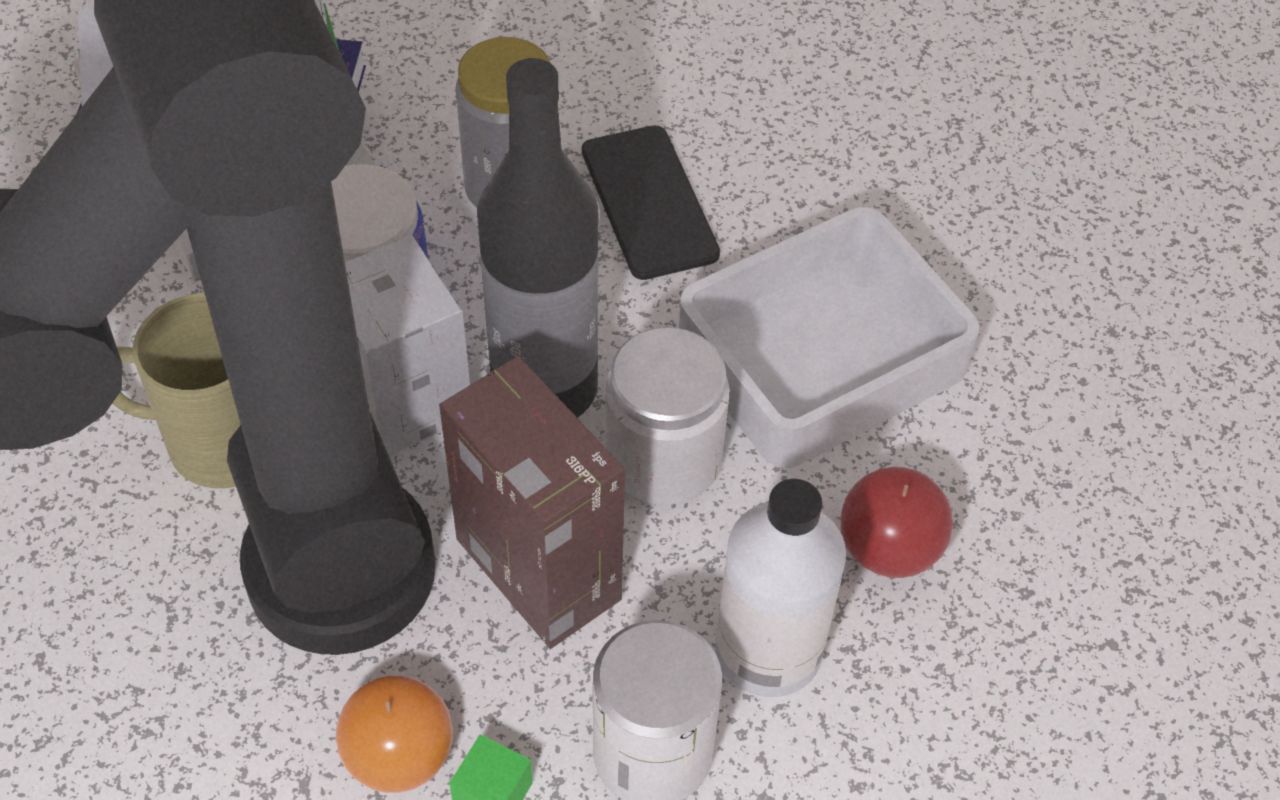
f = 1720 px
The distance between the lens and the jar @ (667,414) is 109 centimeters.
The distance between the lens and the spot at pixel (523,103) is 98 centimeters.
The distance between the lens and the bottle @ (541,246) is 105 centimeters.
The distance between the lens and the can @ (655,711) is 96 centimeters.
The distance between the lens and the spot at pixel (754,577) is 99 centimeters.
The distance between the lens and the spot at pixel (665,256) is 129 centimeters.
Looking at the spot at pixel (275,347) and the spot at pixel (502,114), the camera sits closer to the spot at pixel (275,347).
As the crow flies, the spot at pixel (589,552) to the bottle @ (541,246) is 19 centimeters.
